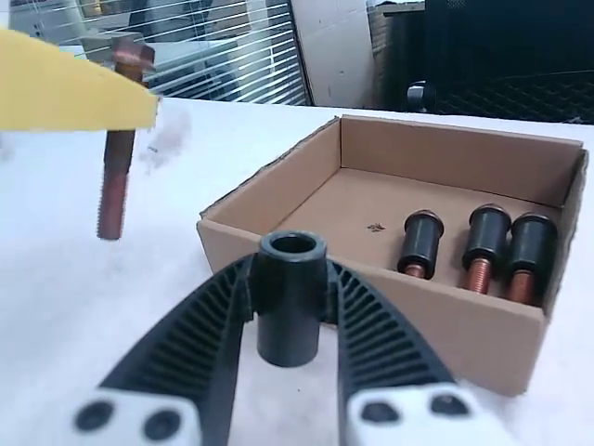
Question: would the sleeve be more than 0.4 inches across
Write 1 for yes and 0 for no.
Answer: 1

